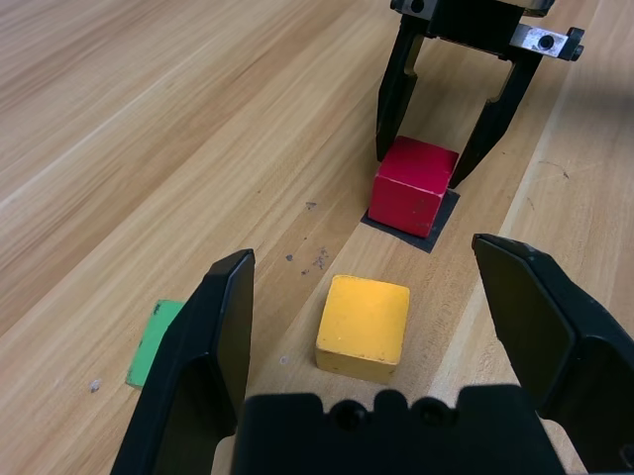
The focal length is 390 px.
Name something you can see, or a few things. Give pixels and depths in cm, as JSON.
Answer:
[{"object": "yellow block", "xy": [364, 328], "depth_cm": 17.9}]

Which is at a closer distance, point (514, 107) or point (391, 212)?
point (514, 107)

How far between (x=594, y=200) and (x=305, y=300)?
0.674ft

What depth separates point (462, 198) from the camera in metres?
0.265

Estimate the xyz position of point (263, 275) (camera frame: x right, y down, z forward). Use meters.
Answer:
(-0.033, 0.022, 0.238)

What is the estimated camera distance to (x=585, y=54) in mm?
346

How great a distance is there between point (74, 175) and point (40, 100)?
105 millimetres

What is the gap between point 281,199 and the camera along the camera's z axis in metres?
0.269

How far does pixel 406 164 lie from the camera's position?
228 millimetres

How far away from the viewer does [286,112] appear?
0.317 meters

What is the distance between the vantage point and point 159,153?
0.970ft

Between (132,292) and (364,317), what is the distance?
0.143 meters

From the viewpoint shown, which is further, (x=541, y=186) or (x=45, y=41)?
(x=45, y=41)

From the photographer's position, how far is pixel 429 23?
7.36 inches

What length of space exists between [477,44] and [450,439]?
0.610 feet

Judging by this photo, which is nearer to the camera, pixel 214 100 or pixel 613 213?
pixel 613 213

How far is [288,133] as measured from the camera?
0.304 metres

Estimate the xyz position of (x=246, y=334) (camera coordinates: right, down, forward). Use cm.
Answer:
(-1.9, 2.6, 10.7)
